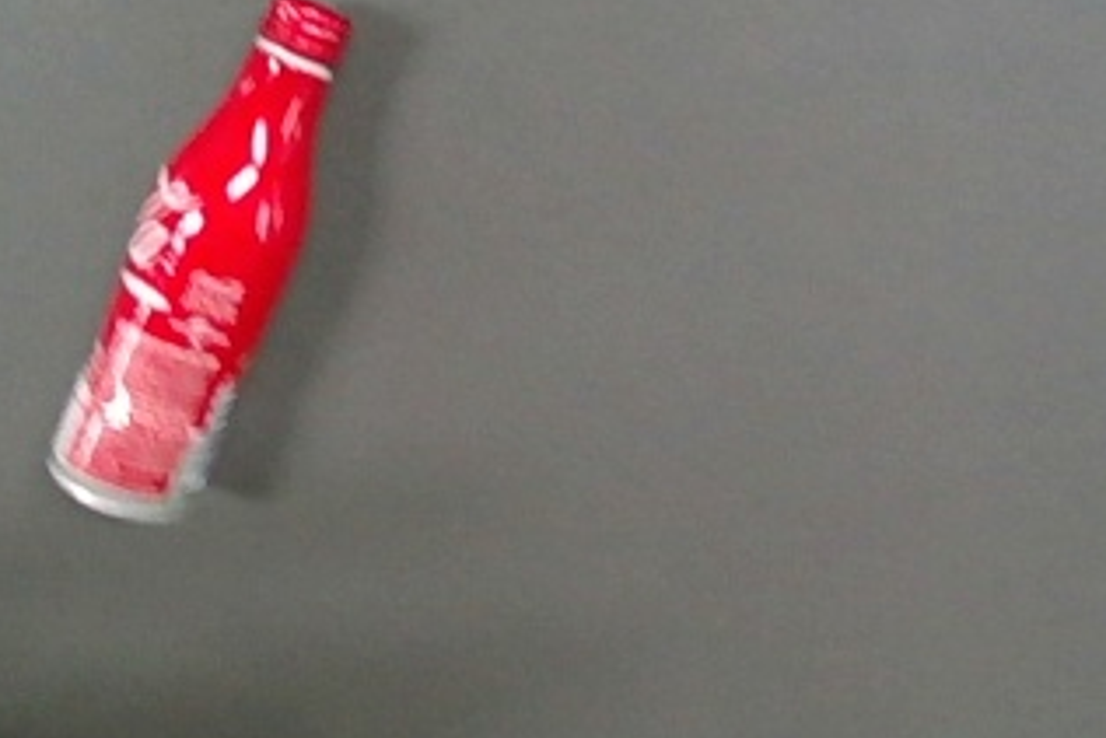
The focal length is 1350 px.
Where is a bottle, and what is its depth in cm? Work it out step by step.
Position in the image: (218, 239)
Opposite edges: (112, 516), (307, 2)
Size in the image = √((307 − 112)² + (516 − 2)²) = 550 px
Actual size ≈ 19.1 cm
Depth = focal length × actual size ÷ size in the image = 1350 × 19.1 ÷ 550 = 46.9 cm
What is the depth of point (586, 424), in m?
0.512
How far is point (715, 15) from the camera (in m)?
0.481
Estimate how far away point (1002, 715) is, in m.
0.549
